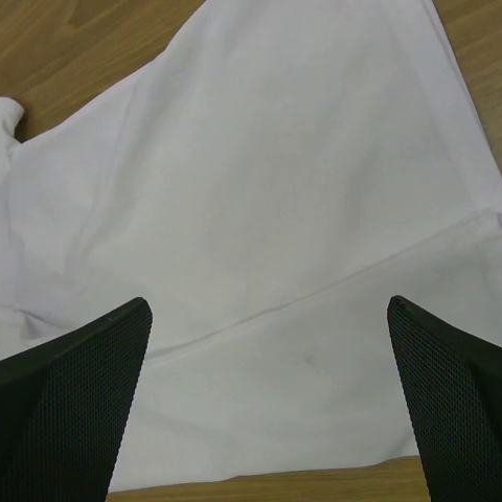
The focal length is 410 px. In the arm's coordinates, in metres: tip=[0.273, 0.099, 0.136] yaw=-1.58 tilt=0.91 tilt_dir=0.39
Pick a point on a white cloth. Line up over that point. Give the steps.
White cloth: at (291, 173)
Where the gripper would land: (360, 273)
Gap right in the image ≈ -0.046 m
Gap up in the image ≈ 0.065 m
Image right, in the arm's axes = (cos(yaw), sin(yaw)) = (cos(-1.58), sin(-1.58)) = (-0.009, -1.000)
Image up, in the arm's axes = (-sin(yaw), cos(yaw)) = (1.000, -0.009)
Move = gap right × image right + gap up × image up = -0.046 × (-0.009, -1.000) + 0.065 × (1.000, -0.009) = (0.065, 0.045) m
New position = tip + move = (0.273, 0.099) + (0.065, 0.045) = (0.338, 0.144) m
Length of the move = √(0.065² + 0.045²) = 0.079 m
Lined up already (within 0.02 m)? 0.079 ≥ 0.02, so no
